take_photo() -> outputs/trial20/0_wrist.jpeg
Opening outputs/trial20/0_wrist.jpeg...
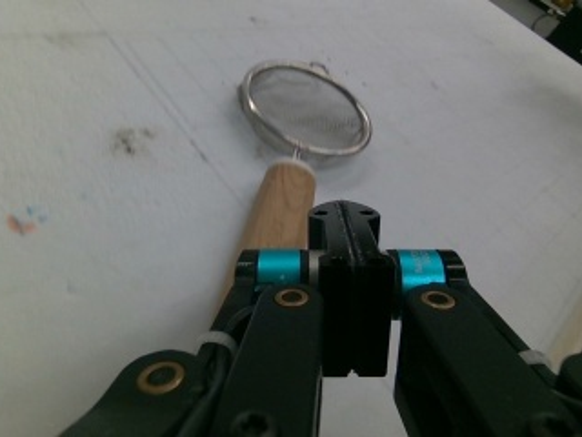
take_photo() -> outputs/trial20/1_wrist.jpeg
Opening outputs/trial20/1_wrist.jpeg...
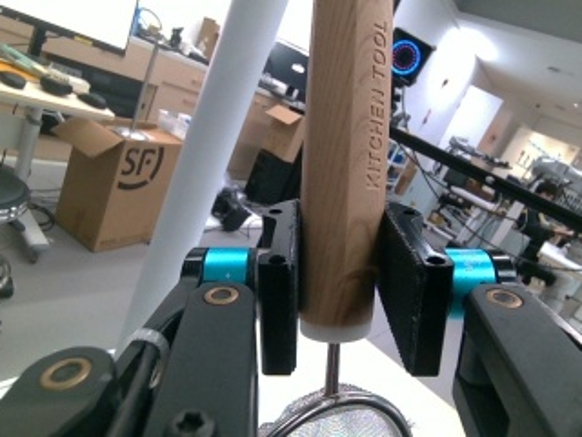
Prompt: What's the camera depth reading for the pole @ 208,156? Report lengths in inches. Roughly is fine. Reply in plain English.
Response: Approximately 6 inches.

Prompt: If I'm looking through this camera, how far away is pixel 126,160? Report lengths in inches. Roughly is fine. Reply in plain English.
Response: 65 inches, roughly.

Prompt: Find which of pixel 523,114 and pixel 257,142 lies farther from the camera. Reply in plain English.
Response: Pixel 523,114.

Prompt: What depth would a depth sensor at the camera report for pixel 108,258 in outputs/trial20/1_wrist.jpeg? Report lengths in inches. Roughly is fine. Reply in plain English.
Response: The camera is 69 inches from pixel 108,258 in outputs/trial20/1_wrist.jpeg.

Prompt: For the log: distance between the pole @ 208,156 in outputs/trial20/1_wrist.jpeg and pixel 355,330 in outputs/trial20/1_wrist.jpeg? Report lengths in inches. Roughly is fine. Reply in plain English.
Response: They're about 4 inches apart.

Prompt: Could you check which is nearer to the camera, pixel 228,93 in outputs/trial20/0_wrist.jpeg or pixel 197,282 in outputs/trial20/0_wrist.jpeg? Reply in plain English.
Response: The closer one is pixel 197,282 in outputs/trial20/0_wrist.jpeg.

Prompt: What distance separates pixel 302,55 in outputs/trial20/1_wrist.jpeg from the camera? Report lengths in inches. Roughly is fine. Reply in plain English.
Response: It's about 137 inches away.

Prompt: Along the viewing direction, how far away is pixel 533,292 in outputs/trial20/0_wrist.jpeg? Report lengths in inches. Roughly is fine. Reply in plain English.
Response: Maybe 8 inches.

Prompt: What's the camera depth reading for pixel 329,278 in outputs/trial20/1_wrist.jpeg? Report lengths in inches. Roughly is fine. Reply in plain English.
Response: Its depth is about 4 inches.

